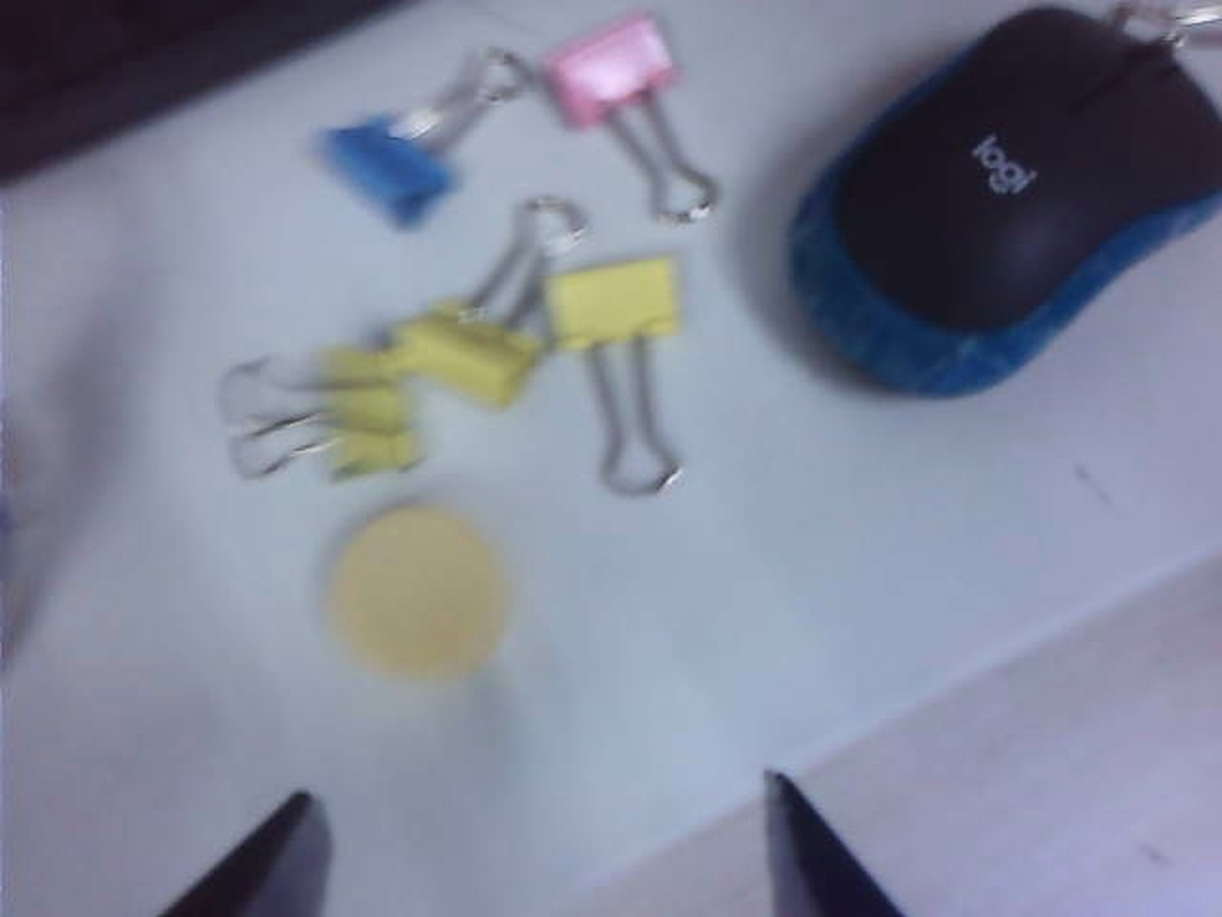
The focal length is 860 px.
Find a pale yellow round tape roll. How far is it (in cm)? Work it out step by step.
Position in the image: (417, 595)
Endpoints: (407, 676), (426, 505)
Size in the image = √((426 − 407)² + (676 − 505)²) = 172 px
Real size ≈ 3.3 cm
Depth = focal length × real size ÷ size in the image = 860 × 3.3 ÷ 172 = 16.5 cm
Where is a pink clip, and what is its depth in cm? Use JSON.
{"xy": [611, 65], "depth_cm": 20.0}
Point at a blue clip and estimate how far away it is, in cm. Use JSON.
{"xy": [386, 167], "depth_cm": 19.5}
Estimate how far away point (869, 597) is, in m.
0.171
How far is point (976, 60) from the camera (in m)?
0.165
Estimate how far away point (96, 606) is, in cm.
17.8
